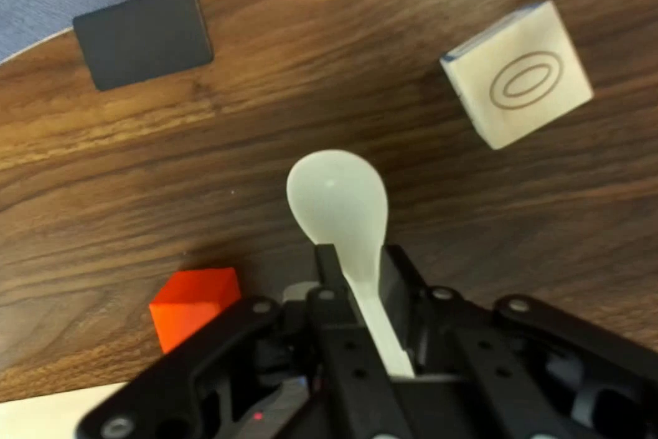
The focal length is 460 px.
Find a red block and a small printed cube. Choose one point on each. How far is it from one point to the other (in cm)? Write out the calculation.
Red block: at (193, 302), depth ~ 17.4 cm
Small printed cube: at (517, 75), depth ~ 13.6 cm
Difference across the image ~ 12.7 cm
Depth difference = 17.4 - 13.6 = 3.8 cm
Straight-line distance = sqrt(difference across the image**2 + depth difference**2) = sqrt(12.7**2 + 3.8**2) = 13.3 cm
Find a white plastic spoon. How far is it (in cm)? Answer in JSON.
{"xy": [337, 189], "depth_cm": 17.7}
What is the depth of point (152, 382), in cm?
9.2
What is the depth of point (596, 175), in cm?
16.4
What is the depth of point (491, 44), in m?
0.134
